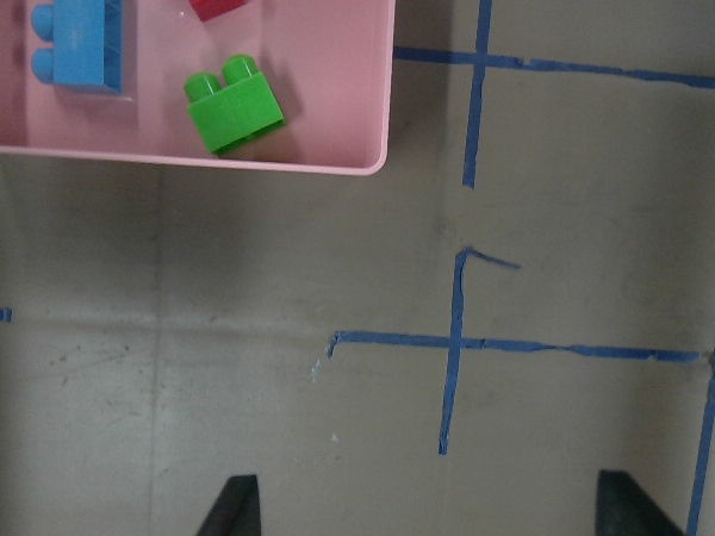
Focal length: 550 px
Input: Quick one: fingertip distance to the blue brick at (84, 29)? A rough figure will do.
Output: 42 centimeters in a straight line.
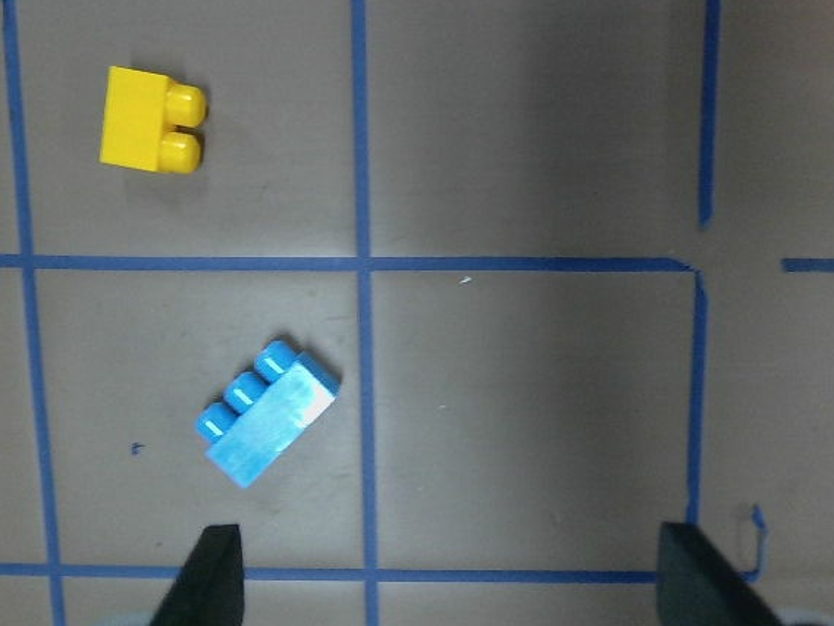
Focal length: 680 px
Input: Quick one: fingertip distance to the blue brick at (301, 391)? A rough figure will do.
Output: 32 centimeters in a straight line.
